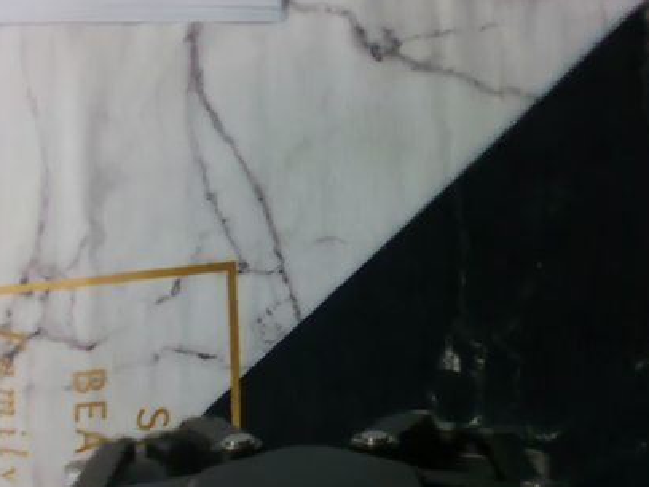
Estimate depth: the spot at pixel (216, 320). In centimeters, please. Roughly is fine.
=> 43 cm.
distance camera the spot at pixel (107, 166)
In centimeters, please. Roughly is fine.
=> 42 cm.
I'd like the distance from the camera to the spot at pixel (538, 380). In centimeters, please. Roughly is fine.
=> 43 cm.
